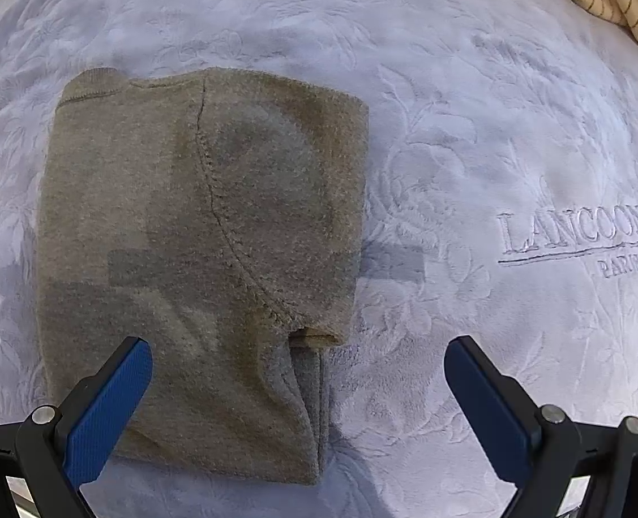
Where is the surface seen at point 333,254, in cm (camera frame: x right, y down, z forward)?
(0.8, -0.2, 18.4)

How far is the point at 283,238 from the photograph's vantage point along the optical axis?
18.2cm

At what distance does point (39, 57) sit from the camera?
0.26 m

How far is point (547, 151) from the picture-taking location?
0.732 feet

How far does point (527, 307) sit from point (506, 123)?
13.9 cm

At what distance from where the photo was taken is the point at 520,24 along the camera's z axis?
0.24 meters

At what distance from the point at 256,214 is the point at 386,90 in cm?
14.2

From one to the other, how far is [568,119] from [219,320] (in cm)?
31.2

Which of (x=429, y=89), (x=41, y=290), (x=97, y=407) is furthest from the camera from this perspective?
(x=429, y=89)

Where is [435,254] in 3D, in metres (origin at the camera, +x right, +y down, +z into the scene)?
(0.075, -0.002, 0.216)

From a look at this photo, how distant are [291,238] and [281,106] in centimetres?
8.2

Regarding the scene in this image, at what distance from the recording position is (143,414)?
0.558 ft

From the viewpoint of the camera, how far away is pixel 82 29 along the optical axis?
0.853 feet

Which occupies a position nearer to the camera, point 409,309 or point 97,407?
point 97,407

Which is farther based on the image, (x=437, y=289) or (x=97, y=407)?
(x=437, y=289)

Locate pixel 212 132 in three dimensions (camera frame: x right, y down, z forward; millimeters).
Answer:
(-64, -76, 194)

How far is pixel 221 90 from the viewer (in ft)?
0.65

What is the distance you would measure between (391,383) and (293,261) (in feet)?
0.33

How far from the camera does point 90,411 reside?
0.07m

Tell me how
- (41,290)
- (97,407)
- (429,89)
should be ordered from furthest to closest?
(429,89), (41,290), (97,407)

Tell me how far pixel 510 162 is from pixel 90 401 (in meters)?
0.28

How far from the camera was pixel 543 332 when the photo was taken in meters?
0.20
